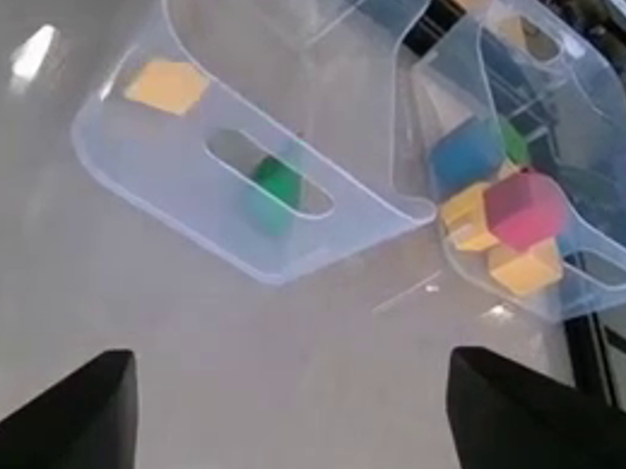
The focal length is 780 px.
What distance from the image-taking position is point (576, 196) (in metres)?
0.580

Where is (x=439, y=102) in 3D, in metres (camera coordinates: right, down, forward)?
(0.079, -0.085, 0.525)

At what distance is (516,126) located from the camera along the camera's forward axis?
629 millimetres

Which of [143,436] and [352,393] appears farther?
[352,393]

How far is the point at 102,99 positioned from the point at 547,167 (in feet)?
1.317

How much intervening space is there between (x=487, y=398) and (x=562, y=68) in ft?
1.787

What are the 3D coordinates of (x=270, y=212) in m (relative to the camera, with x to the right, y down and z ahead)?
(-0.018, -0.009, 0.320)

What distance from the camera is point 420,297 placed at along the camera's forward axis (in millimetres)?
445

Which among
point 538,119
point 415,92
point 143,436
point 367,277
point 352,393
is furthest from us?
point 538,119

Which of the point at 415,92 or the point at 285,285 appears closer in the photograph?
the point at 285,285

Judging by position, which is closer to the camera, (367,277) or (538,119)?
(367,277)

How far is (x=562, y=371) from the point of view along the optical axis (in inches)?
20.05

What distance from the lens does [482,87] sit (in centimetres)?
49.0

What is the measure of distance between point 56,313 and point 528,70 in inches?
16.94

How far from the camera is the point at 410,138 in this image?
1.700 ft

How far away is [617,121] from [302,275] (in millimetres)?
307

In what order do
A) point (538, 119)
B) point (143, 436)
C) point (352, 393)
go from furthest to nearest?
point (538, 119), point (352, 393), point (143, 436)

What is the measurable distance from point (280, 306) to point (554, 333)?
0.779 feet

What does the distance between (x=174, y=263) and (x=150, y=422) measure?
7.4cm

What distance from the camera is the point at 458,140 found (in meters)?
0.497

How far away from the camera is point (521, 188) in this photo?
44.7 cm

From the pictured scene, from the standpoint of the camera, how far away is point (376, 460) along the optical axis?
35.8cm

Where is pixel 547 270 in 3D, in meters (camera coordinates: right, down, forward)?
(0.136, 0.022, 0.480)
